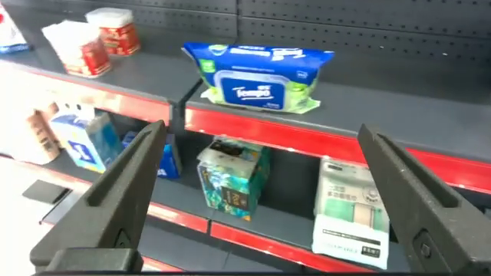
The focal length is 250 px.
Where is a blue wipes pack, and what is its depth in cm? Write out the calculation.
Location: (258, 75)
Opposite edges: (253, 109), (258, 46)
Apparent span = √((258 - 253)² + (109 - 46)²) = 63 px
Actual span ≈ 9.0 cm
Depth = focal length × actual span / apparent span = 250 × 9.0 / 63 = 35.7 cm
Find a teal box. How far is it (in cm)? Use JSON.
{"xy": [232, 176], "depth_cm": 54.2}
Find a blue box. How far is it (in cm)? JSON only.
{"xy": [87, 142], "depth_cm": 64.3}
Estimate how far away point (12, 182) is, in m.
1.173
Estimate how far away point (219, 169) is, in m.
0.550
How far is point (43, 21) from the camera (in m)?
0.656
